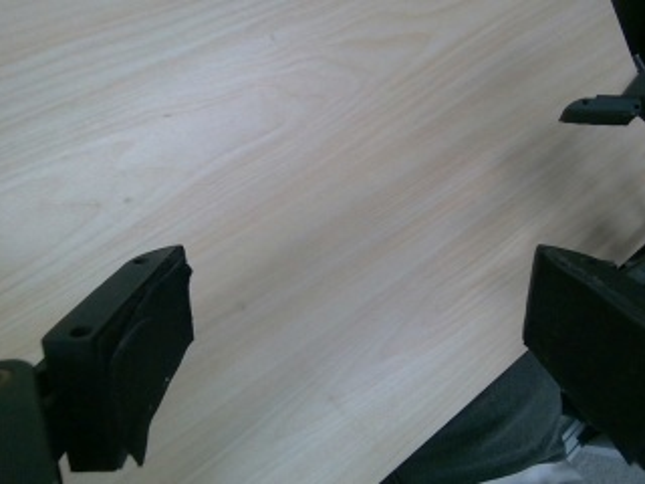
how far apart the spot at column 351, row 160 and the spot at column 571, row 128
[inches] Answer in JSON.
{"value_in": 7.9}
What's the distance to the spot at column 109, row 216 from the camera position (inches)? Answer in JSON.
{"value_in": 8.9}
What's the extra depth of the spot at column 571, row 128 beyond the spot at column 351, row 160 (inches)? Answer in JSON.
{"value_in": 2.9}
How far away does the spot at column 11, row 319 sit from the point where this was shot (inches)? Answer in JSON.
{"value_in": 8.3}
